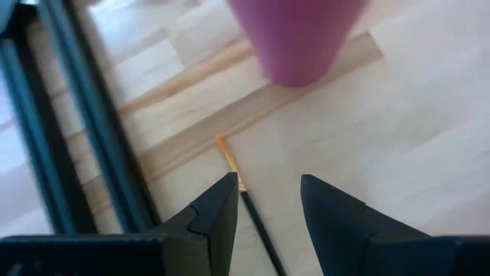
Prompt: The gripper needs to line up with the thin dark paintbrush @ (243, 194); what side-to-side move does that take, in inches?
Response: Estimate: 0.5 inches to the left.

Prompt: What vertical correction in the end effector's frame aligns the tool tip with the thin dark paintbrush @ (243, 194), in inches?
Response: You'd move 1.7 inches down.

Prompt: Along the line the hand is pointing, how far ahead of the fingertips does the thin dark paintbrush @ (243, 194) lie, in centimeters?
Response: Still 5.9 centimeters.

